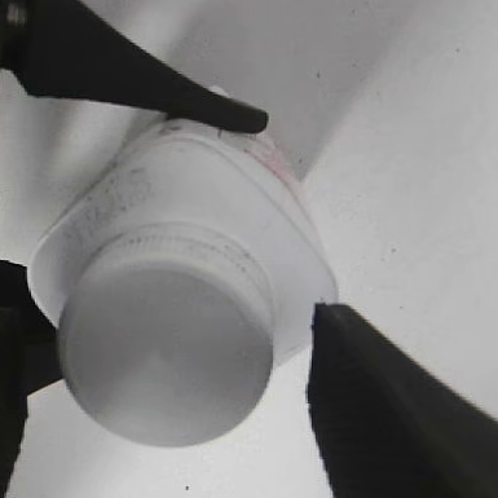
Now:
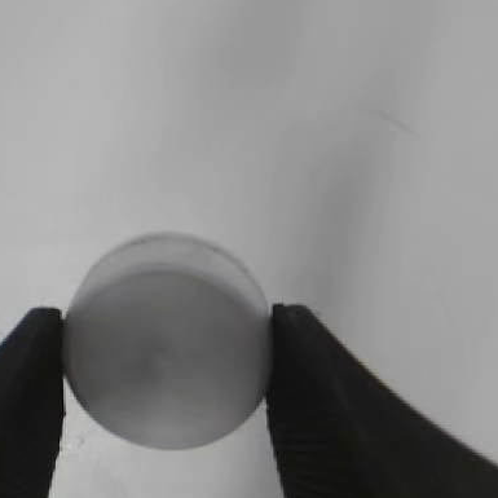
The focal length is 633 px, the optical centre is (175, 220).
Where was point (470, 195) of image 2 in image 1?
out of view
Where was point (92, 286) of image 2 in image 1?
moved
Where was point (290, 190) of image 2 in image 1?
out of view
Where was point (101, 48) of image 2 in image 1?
out of view
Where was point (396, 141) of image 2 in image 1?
out of view
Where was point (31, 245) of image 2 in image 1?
out of view
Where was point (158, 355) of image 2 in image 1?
moved
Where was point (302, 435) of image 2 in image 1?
on the gripper
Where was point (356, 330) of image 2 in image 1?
out of view
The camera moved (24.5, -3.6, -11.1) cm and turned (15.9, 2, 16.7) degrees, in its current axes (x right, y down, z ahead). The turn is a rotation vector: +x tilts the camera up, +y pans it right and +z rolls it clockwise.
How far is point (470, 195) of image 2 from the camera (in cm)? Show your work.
Match in image 1: out of view, so can't triangulate
Depth by eye ≈ 35.2 cm
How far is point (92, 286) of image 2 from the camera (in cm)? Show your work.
Match in image 1: it moved, so can't triangulate
Depth by eye ≈ 11.7 cm
